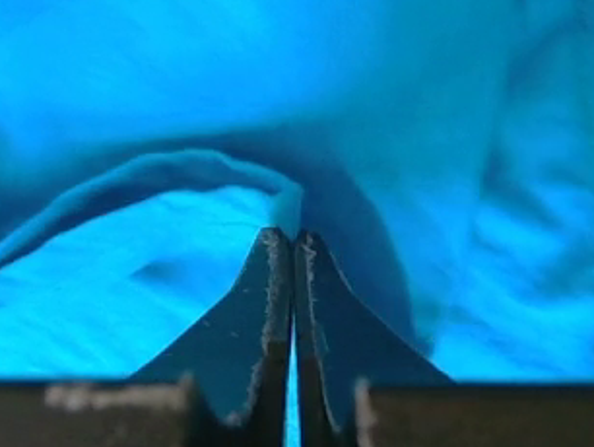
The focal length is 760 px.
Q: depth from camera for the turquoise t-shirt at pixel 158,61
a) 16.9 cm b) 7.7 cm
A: a
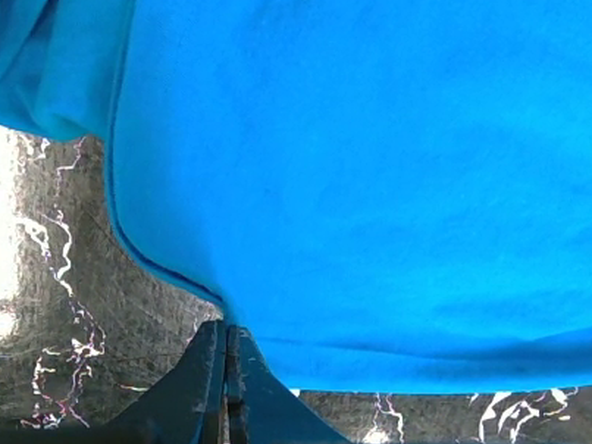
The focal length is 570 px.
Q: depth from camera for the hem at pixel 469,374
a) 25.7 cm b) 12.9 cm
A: a
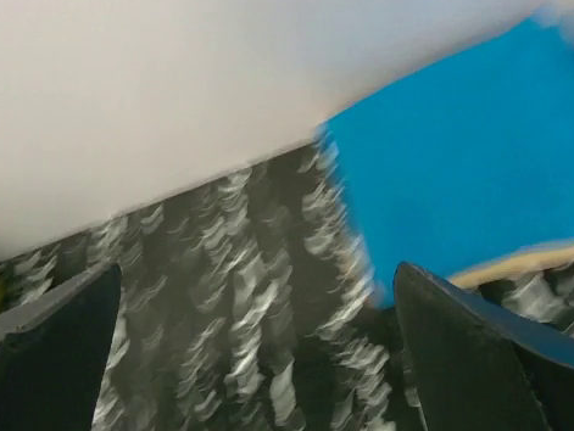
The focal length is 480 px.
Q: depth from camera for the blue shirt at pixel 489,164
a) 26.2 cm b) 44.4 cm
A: b
